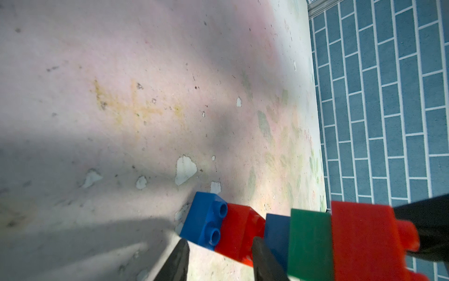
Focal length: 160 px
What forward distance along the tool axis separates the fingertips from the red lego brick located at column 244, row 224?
0.5 centimetres more.

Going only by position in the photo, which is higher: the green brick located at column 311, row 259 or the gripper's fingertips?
The gripper's fingertips are higher in the photo.

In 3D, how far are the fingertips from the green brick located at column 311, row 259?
Close to 4.8 centimetres.

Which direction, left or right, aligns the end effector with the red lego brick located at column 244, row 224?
My answer: right.

